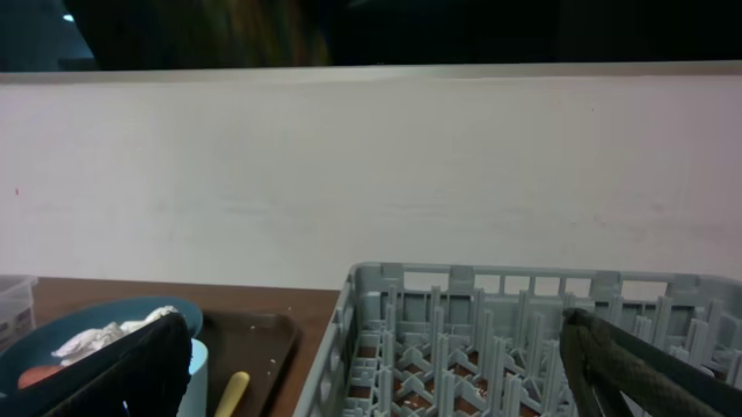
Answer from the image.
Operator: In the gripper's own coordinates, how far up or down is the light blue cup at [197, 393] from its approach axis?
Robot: Down: 0.215 metres.
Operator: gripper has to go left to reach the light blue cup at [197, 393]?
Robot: Yep.
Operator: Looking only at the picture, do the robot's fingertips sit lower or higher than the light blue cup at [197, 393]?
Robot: Higher.
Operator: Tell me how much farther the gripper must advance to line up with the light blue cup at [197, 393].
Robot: 0.158 metres.
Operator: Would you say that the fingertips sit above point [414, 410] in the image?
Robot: Yep.
